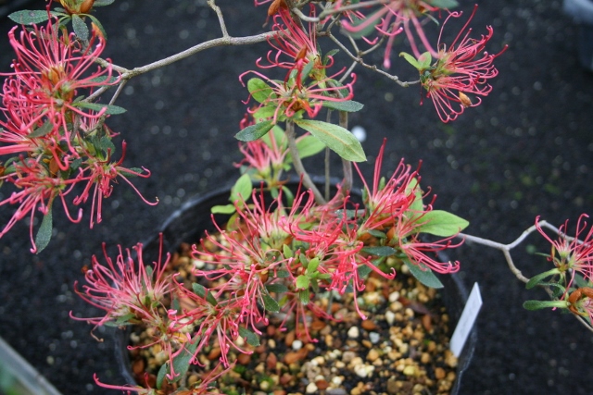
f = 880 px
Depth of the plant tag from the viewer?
I'd estimate 39.9 centimeters.

